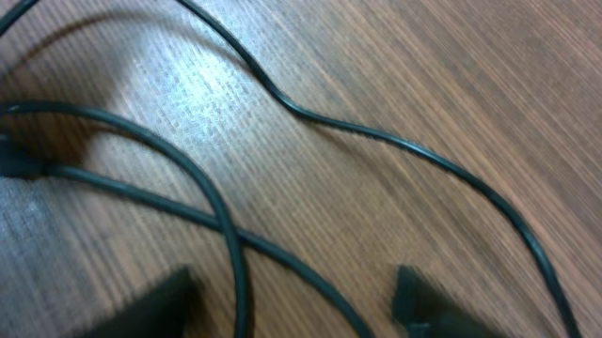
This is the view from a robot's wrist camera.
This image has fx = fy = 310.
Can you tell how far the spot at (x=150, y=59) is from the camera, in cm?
11.8 cm
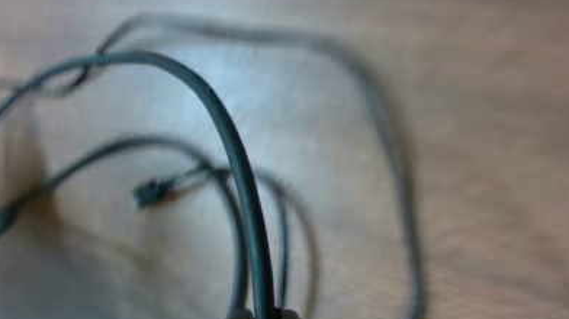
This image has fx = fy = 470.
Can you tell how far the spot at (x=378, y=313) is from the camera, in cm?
18.2 cm
